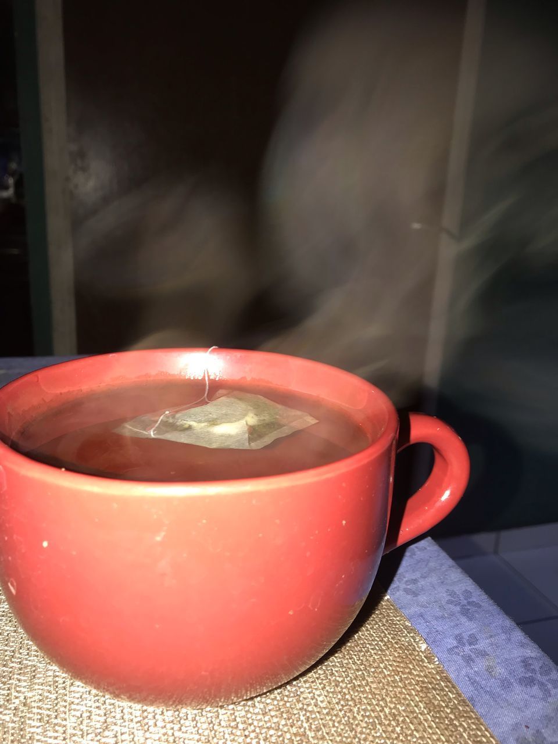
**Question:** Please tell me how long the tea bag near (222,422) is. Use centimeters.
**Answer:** about 6.2 cm

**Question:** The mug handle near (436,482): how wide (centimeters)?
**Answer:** about 2.4 cm

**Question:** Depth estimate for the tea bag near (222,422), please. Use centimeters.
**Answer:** about 28.8 cm

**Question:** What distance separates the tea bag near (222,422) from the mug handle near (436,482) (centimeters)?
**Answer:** about 7.0 cm

